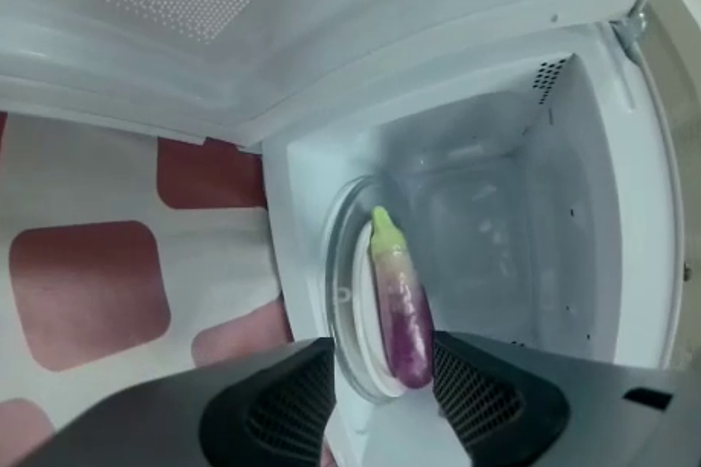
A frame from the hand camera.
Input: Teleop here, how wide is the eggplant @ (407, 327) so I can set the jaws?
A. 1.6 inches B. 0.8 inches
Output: A
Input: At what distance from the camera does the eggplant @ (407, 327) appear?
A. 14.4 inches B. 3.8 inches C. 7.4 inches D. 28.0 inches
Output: C
